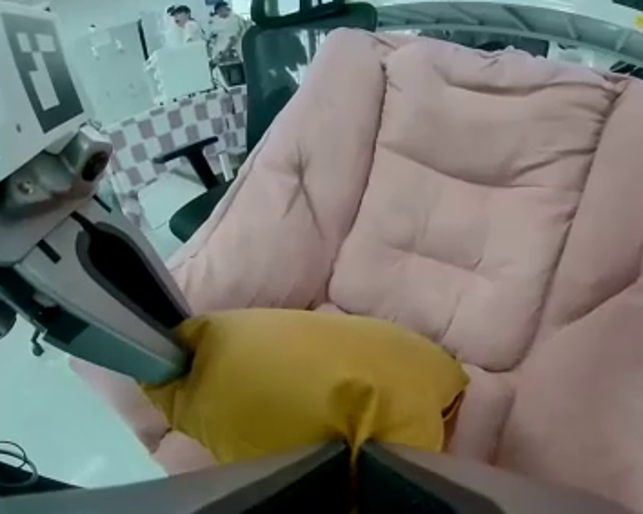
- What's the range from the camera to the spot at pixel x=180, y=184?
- 126.0 cm.
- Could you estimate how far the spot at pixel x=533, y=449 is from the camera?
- 17.3 cm.
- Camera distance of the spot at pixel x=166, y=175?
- 127.3 cm.
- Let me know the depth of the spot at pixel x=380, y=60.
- 44.8 cm.
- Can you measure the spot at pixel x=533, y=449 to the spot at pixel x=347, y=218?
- 42.6 cm.
